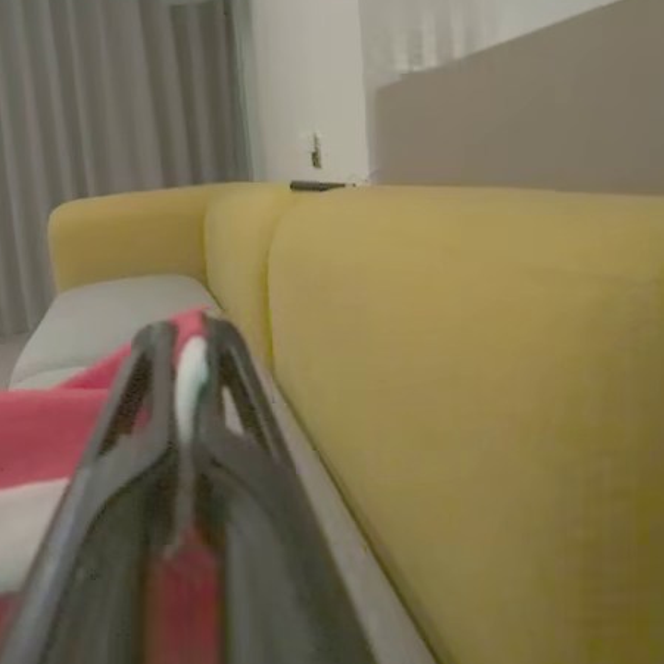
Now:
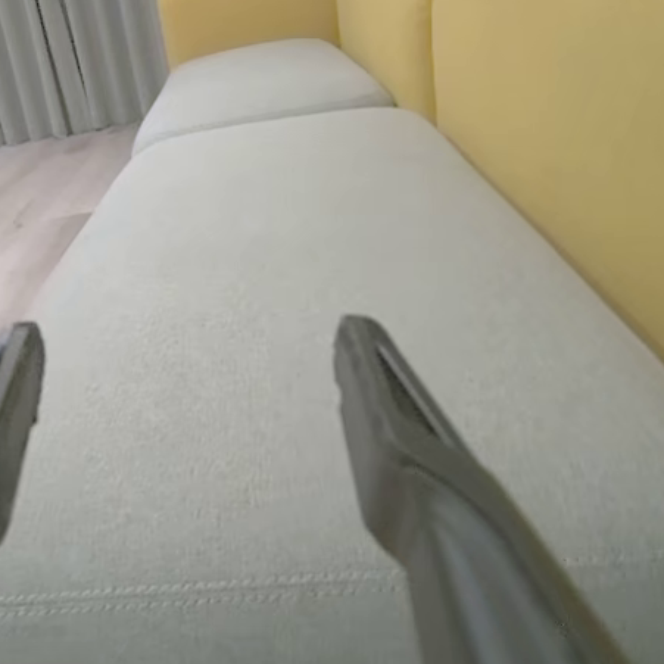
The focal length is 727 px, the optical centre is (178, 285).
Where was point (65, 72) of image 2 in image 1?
out of view
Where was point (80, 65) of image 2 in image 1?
out of view
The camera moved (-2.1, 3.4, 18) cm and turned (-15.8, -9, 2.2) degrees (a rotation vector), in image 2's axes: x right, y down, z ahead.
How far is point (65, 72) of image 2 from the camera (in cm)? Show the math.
In image 1: out of view, so can't triangulate
Depth ≈ 339.0 cm
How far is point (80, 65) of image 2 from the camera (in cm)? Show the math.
In image 1: out of view, so can't triangulate
Depth ≈ 336.9 cm
